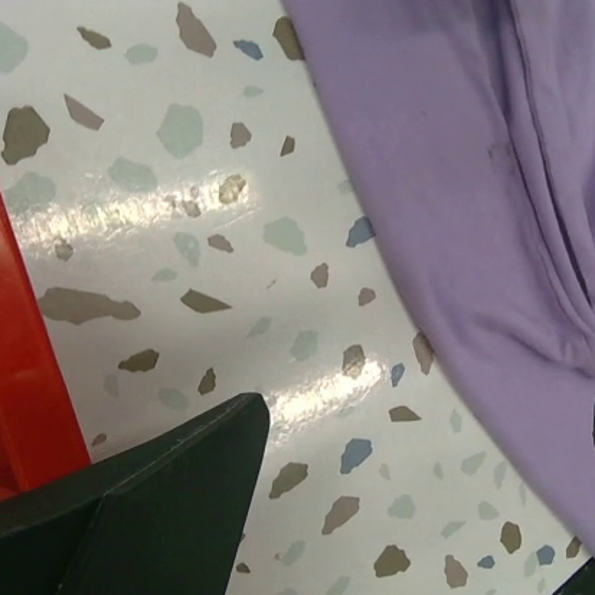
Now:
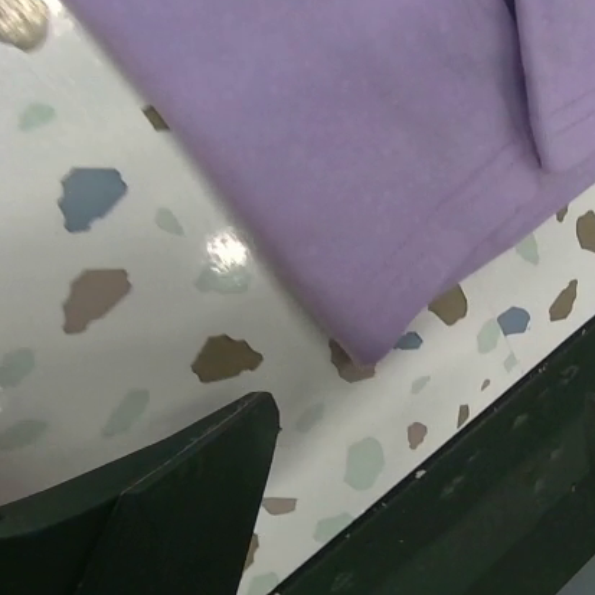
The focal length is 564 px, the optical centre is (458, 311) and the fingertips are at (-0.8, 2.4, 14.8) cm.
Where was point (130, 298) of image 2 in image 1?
[356, 516]
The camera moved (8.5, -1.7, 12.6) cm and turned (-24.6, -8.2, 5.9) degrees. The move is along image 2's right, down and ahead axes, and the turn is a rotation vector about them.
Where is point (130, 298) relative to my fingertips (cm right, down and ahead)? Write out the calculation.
In image 1: (356, 516)
Lens distortion: small
With the camera's turn undone = (356, 516) rotated by (24.6, 8.2, -5.9) degrees = (450, 269)
Parallax in x = 450 - 130 = 320 px
Pixels from centre = 450 - 458 = -8 px
Depth = (focal length * move right - pixels from centre * move ahead) / parallax = (564 * 8.5 - (-8) * 12.6) / 320 = (4794 - (-100.8)) / 320 = 4894.8 / 320 = 15.3 cm
Right of the camera = (x - centre x) * depth / focal length = (130 - 458) * 15.3 / 564 = -8.9 cm
Down from the camera = (y - centre y) * depth / focal length = (298 - 311) * 15.3 / 564 = -0.4 cm
Offset = (right, down, depth) - fingertips = (-8.9, -0.4, 15.3) - (-0.8, 2.4, 14.8) = (-8.1, -2.8, 0.5) cm
Between the fingers? no
